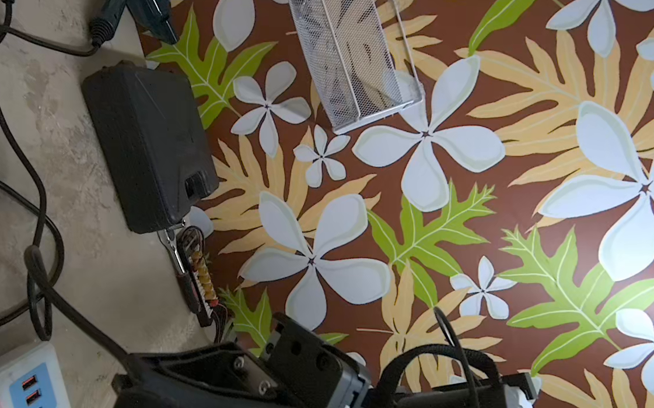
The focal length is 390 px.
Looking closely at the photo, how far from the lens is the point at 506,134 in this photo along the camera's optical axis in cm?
68.8

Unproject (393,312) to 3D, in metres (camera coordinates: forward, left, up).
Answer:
(0.733, -0.111, -0.184)

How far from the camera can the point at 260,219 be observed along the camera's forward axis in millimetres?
725

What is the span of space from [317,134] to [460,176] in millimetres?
241

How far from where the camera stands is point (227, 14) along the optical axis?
0.682 metres

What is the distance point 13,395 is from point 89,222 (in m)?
0.197

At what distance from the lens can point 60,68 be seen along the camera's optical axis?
1.270 ft

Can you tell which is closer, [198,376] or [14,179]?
[198,376]

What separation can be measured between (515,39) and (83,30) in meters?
0.620

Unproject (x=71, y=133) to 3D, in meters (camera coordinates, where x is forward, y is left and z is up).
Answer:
(0.382, 0.277, 0.073)

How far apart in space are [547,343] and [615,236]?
0.609ft

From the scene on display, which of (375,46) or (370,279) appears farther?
(370,279)

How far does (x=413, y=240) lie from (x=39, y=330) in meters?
0.577

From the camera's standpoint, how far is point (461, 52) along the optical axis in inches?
26.65

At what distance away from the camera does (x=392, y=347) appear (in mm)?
742

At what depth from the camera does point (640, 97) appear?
2.226 feet

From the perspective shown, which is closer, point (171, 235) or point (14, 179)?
point (14, 179)

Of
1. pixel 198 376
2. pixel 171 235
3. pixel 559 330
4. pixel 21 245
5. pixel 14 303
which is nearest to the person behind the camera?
pixel 198 376

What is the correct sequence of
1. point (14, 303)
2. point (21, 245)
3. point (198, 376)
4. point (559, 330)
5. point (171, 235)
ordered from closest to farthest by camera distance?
point (198, 376) → point (14, 303) → point (21, 245) → point (171, 235) → point (559, 330)

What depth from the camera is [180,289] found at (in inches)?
22.05

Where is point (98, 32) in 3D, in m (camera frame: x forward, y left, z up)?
(0.455, 0.287, 0.204)

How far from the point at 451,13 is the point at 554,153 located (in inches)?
10.10

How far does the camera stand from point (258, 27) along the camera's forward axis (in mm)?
683
